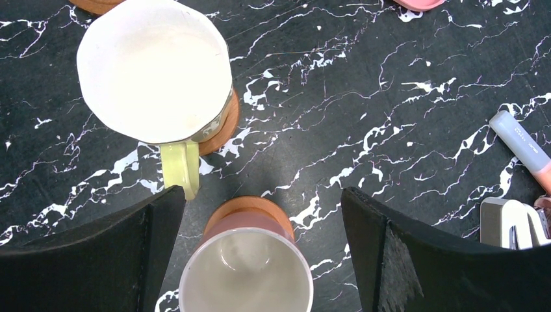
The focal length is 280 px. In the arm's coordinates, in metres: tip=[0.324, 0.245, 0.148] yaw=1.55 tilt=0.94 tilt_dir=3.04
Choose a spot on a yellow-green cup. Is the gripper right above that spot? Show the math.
Yellow-green cup: at (153, 68)
Spot straight below the gripper: (252, 184)
Gap right in the image ≈ -0.062 m
Gap up in the image ≈ 0.072 m
Image right, in the arm's axes = (cos(yaw), sin(yaw)) = (cos(1.55), sin(1.55)) = (0.021, 1.000)
Image up, in the arm's axes = (-sin(yaw), cos(yaw)) = (-1.000, 0.021)
Move = gap right × image right + gap up × image up = -0.062 × (0.021, 1.000) + 0.072 × (-1.000, 0.021) = (-0.073, -0.060) m
Goal = tip + move = (0.324, 0.245) + (-0.073, -0.060) = (0.251, 0.185) m
Length of the move = √((-0.073)² + (-0.060)²) = 0.094 m
Lined up (within 0.02 m)? 0.094 ≥ 0.02, so no
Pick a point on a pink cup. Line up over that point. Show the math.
Pink cup: at (247, 273)
Spot straight below the gripper: (252, 184)
Gap right in the image ≈ -0.006 m
Gap up in the image ≈ -0.085 m
Image right, in the arm's axes = (cos(yaw), sin(yaw)) = (cos(1.55), sin(1.55)) = (0.021, 1.000)
Image up, in the arm's axes = (-sin(yaw), cos(yaw)) = (-1.000, 0.021)
Move = gap right × image right + gap up × image up = -0.006 × (0.021, 1.000) + (-0.085) × (-1.000, 0.021) = (0.085, -0.008) m
Goal = tip + move = (0.324, 0.245) + (0.085, -0.008) = (0.409, 0.237) m
Length of the move = √(0.085² + (-0.008)²) = 0.085 m
Already lined up (within 0.02 m)? 0.085 ≥ 0.02, so no
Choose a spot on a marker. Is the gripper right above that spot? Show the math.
Marker: at (520, 140)
Spot straight below the gripper: (252, 184)
Gap right in the image ≈ 0.286 m
Gap up in the image ≈ 0.044 m
Image right, in the arm's axes = (cos(yaw), sin(yaw)) = (cos(1.55), sin(1.55)) = (0.021, 1.000)
Image up, in the arm's axes = (-sin(yaw), cos(yaw)) = (-1.000, 0.021)
Move = gap right × image right + gap up × image up = 0.286 × (0.021, 1.000) + 0.044 × (-1.000, 0.021) = (-0.038, 0.287) m
Goal = tip + move = (0.324, 0.245) + (-0.038, 0.287) = (0.286, 0.532) m
Length of the move = √((-0.038)² + 0.287²) = 0.290 m
Lined up (within 0.02 m)? 0.290 ≥ 0.02, so no
